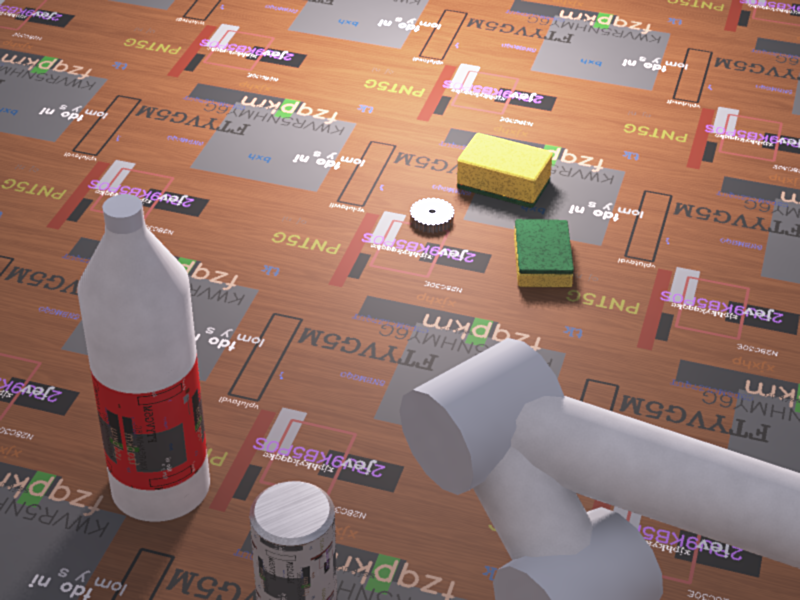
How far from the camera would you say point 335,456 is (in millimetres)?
1379

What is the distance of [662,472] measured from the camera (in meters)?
1.043

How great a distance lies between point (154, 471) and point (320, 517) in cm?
18.8

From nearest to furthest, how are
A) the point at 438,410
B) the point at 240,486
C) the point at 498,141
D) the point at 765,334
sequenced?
the point at 438,410, the point at 240,486, the point at 765,334, the point at 498,141

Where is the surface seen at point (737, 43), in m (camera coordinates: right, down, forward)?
(0.435, -0.331, 1.944)

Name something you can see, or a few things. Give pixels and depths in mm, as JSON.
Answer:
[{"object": "sponge", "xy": [543, 253], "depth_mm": 1570}]

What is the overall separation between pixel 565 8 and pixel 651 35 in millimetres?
126

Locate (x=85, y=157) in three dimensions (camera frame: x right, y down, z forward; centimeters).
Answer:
(-36.2, -16.4, 173.7)

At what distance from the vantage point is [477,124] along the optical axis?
1.796 metres

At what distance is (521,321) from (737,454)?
485 millimetres

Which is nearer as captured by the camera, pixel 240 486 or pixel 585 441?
pixel 585 441

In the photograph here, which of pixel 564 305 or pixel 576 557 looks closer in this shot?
pixel 576 557

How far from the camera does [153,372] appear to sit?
1206 millimetres

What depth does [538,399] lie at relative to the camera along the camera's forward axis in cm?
106.9

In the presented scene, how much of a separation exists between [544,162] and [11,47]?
0.722 metres

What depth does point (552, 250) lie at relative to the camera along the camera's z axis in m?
1.574

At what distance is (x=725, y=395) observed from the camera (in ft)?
4.741

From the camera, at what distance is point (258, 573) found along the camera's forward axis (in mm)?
1189
